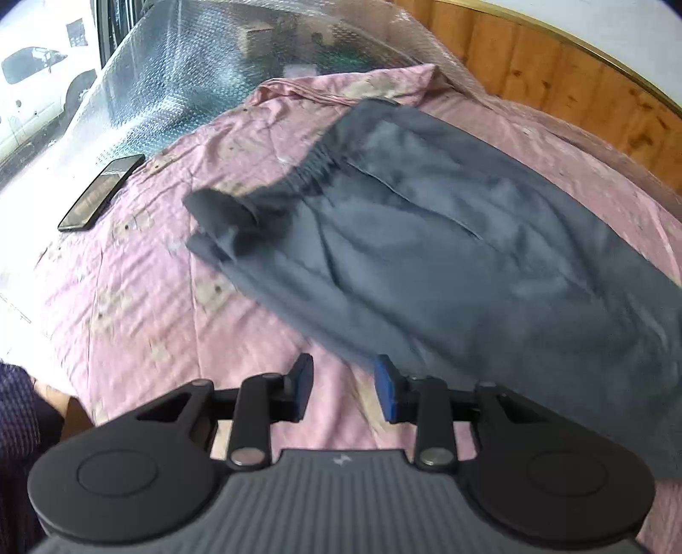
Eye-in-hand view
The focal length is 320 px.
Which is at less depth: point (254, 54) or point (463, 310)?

point (463, 310)

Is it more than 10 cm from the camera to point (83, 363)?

yes

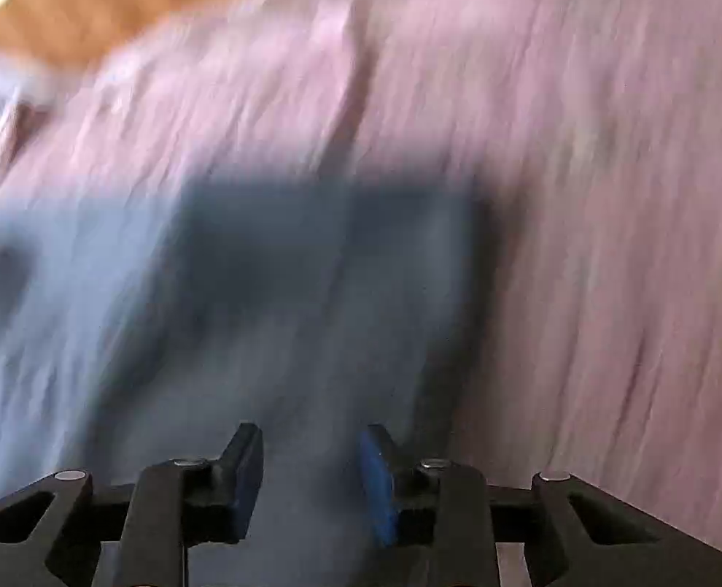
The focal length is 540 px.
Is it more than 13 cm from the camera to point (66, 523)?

no

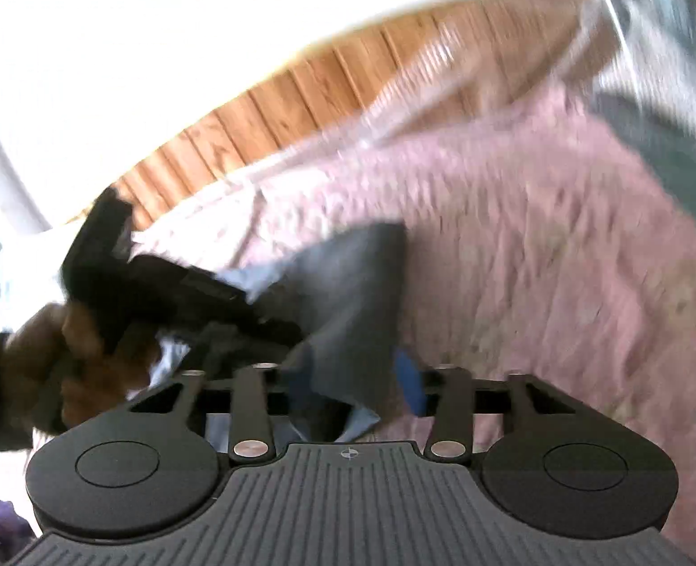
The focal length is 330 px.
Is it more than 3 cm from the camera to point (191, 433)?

yes

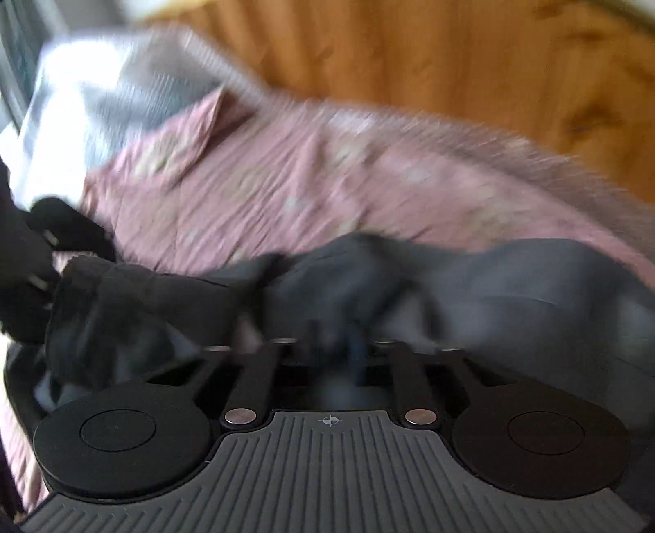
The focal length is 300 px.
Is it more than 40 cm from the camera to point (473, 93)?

no

